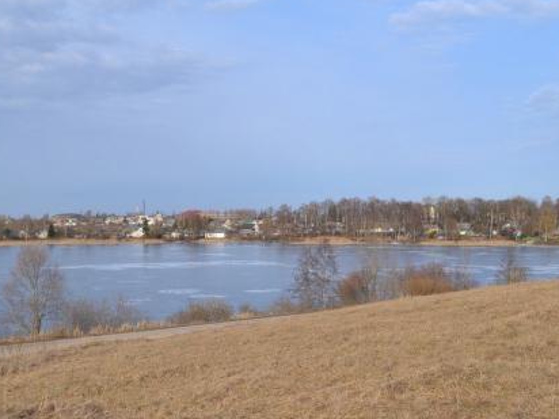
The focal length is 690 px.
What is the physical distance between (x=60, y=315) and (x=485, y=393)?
3149cm

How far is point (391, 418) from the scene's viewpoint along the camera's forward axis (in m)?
7.22

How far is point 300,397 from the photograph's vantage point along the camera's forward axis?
8627mm

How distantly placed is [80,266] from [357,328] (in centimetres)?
5337

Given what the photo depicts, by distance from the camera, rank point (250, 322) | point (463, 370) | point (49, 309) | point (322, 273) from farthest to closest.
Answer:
point (322, 273)
point (49, 309)
point (250, 322)
point (463, 370)

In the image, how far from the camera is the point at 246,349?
14.5 metres

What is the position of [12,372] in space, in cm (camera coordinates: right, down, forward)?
(-598, 366, 1542)

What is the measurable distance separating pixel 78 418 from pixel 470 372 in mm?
4929

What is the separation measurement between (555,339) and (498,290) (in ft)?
33.7

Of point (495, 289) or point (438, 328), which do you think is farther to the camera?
point (495, 289)

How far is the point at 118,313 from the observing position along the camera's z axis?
111 feet

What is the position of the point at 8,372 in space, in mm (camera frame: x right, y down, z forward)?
(-6027, 3635, 15314)

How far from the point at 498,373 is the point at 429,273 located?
34.8 m

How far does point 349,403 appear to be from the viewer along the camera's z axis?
26.1 ft

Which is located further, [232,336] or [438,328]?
[232,336]

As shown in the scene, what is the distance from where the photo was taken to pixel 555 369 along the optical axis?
868cm

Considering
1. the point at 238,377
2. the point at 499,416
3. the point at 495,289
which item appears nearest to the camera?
the point at 499,416

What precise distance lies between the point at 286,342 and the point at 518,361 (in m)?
6.20

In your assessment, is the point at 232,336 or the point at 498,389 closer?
the point at 498,389

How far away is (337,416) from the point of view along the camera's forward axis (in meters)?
7.48

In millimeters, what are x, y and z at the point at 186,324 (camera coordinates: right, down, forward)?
(-3745, 4666, 27668)

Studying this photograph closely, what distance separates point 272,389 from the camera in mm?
9388

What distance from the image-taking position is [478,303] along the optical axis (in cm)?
1741
